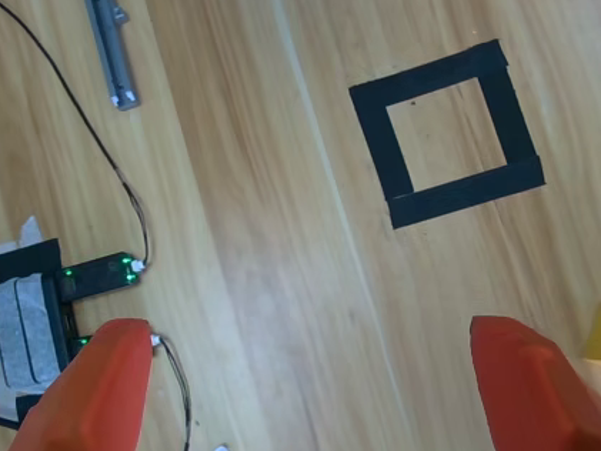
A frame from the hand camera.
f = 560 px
Teleop here, how wide is the black tape square so I can set the jaws? In meters, please. Digits only. -> 0.100
Find the depth of the black tape square. In meters, please. Digits only. -> 0.371
